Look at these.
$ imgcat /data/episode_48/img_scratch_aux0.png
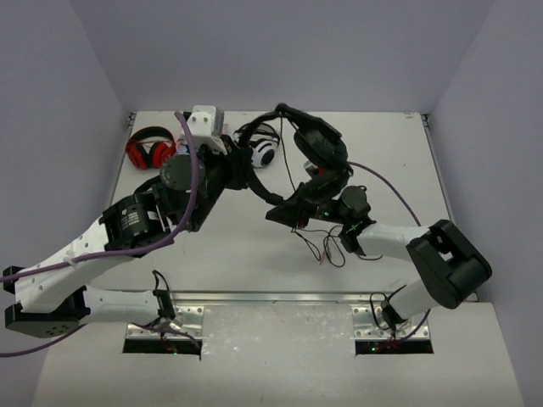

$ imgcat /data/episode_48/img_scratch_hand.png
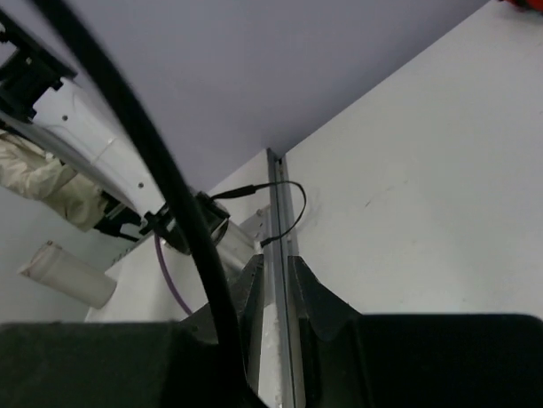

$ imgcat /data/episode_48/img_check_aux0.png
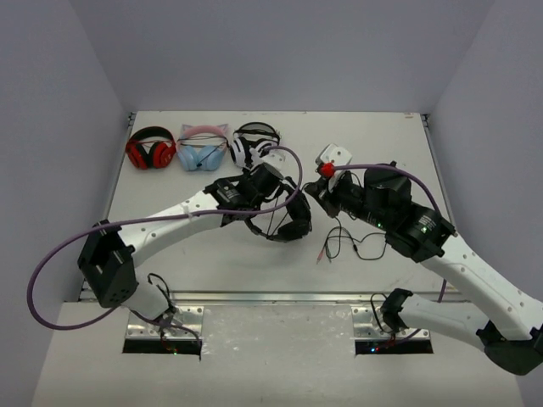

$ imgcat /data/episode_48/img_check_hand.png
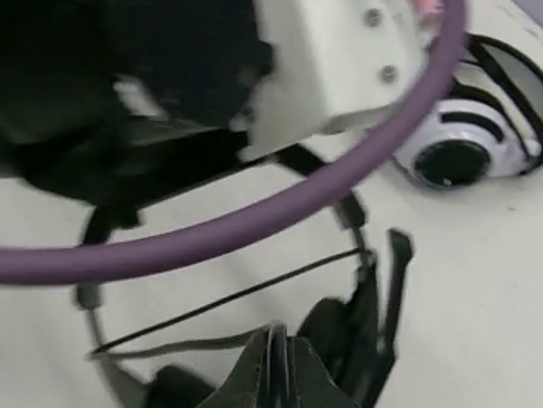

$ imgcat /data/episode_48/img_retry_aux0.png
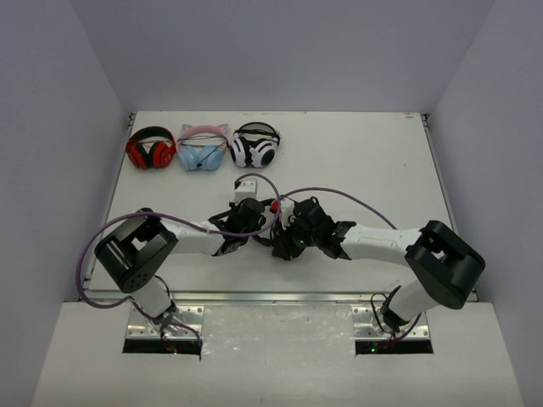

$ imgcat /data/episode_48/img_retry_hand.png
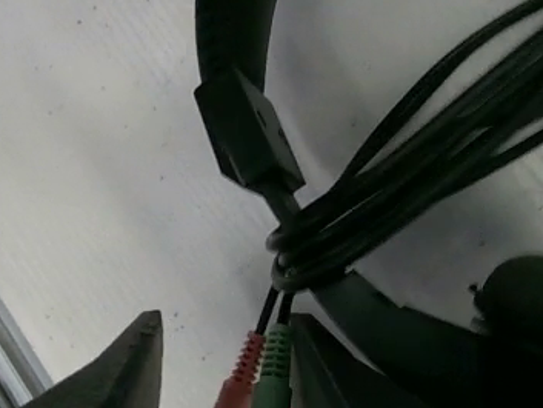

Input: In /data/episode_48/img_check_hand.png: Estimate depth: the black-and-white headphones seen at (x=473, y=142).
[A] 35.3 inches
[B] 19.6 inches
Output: B
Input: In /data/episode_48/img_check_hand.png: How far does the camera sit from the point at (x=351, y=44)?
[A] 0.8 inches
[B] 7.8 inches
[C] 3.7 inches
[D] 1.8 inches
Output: B
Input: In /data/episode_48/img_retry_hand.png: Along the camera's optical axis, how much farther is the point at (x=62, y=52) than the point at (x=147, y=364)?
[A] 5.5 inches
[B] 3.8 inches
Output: B
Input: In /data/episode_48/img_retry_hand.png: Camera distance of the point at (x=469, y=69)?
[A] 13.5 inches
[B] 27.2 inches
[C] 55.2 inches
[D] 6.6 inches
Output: D
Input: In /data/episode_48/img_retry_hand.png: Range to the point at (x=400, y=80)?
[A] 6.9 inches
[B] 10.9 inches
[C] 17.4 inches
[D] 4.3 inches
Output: A
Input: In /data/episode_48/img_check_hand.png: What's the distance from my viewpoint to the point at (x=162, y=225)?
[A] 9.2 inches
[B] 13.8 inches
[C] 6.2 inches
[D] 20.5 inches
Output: D
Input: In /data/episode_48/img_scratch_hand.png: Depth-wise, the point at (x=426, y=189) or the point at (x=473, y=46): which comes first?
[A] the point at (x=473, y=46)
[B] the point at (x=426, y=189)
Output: B
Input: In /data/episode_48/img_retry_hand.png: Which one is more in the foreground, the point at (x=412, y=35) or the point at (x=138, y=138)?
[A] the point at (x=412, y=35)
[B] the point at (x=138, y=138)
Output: A
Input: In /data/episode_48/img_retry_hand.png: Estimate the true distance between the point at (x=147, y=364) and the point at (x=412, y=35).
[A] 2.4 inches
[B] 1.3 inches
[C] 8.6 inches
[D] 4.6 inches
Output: D
